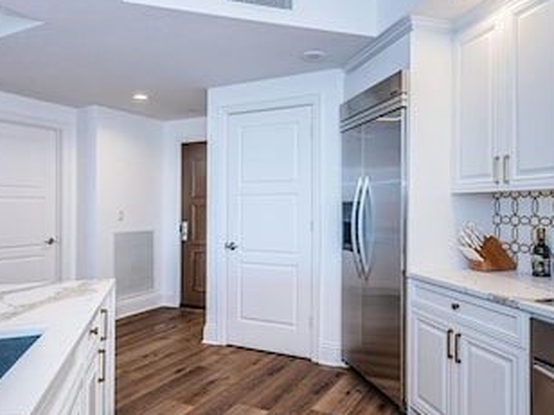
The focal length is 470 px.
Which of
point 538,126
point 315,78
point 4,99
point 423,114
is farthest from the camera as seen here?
point 4,99

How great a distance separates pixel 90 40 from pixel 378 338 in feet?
8.85

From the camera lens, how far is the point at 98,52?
3499 millimetres

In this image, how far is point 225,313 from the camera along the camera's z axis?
416 cm

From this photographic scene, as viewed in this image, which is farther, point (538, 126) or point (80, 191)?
point (80, 191)

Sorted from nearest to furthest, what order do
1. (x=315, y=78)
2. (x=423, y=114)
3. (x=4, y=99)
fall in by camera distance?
(x=423, y=114)
(x=315, y=78)
(x=4, y=99)

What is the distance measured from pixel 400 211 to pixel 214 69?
1905 millimetres

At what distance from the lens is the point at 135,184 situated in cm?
558

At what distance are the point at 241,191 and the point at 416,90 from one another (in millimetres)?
1847

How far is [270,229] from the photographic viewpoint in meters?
3.93

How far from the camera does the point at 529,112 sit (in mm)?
2166

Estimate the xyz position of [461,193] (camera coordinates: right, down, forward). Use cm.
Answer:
(110, -8, 267)

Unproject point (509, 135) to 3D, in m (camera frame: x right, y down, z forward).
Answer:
(1.18, -0.36, 2.28)

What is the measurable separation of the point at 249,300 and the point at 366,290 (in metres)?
1.29

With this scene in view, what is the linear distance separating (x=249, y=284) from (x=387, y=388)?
5.35 feet

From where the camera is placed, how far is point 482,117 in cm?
248

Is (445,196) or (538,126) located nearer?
(538,126)

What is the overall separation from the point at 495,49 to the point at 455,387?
1735mm

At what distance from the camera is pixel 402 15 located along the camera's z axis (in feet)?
8.77

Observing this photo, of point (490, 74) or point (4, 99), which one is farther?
point (4, 99)

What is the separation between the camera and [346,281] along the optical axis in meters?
3.43

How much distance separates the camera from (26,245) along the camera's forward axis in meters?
5.01

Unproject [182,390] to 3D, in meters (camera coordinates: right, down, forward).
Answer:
(-0.61, 1.23, 3.09)
